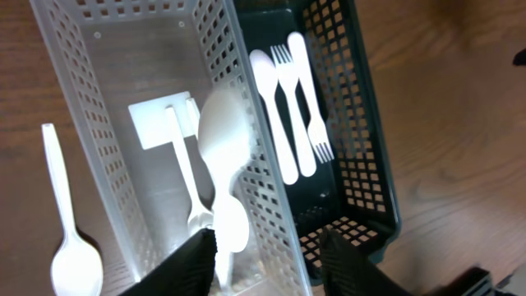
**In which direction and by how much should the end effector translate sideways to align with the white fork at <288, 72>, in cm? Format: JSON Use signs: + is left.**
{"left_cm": -2.7}

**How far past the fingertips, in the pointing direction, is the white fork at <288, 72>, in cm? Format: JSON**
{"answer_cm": 24.8}

